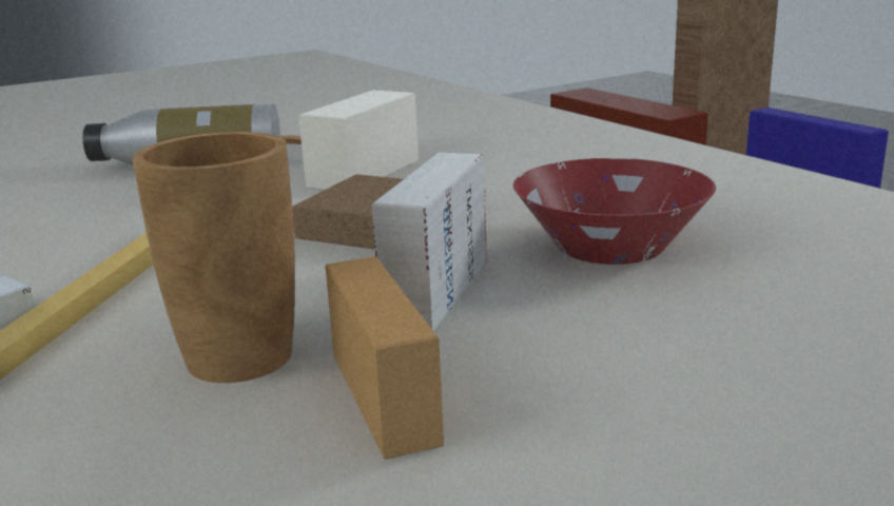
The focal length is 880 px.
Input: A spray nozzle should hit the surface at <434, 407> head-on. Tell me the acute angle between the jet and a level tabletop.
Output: 0 degrees.
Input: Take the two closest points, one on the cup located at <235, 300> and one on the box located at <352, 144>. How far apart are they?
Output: 216 mm.
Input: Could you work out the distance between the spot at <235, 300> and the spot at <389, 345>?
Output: 86 mm.
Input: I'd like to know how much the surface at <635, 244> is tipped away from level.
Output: 55 degrees.
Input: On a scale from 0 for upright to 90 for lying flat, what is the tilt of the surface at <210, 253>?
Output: 2 degrees.
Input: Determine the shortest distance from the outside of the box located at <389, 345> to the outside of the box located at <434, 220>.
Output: 19 mm.
